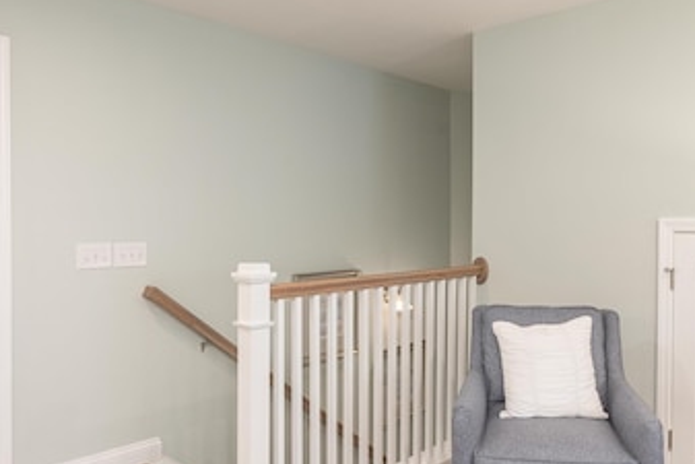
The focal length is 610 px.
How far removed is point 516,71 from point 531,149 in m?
0.44

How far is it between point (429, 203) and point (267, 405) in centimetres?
295

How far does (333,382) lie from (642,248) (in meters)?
1.58

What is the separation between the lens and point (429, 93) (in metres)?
4.95

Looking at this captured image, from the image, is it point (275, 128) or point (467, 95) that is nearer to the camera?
point (275, 128)

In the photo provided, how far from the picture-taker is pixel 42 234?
9.33 ft

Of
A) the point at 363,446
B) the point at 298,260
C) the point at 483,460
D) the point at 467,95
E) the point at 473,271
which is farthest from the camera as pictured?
the point at 467,95

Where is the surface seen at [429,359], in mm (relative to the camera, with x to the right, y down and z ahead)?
(427, 648, 3072)

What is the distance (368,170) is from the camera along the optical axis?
445 cm

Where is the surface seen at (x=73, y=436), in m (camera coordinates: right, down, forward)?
(-1.27, 0.95, 2.95)

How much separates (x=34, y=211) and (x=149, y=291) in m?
0.65

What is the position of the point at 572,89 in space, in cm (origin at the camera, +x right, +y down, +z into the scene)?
(116, -73, 304)

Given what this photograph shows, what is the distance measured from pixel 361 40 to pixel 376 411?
2216mm

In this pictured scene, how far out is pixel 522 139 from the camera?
10.7 feet

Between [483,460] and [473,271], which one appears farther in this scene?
[473,271]

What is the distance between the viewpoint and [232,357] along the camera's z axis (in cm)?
353

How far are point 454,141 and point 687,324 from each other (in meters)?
2.88

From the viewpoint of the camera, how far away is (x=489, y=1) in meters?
3.00

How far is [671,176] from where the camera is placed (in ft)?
8.87

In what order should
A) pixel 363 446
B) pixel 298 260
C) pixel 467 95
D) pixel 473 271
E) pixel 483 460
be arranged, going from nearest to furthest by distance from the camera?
pixel 483 460 < pixel 363 446 < pixel 473 271 < pixel 298 260 < pixel 467 95

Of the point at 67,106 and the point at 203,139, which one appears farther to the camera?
the point at 203,139

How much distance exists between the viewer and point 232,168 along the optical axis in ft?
11.8

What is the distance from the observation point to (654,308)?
9.04 feet
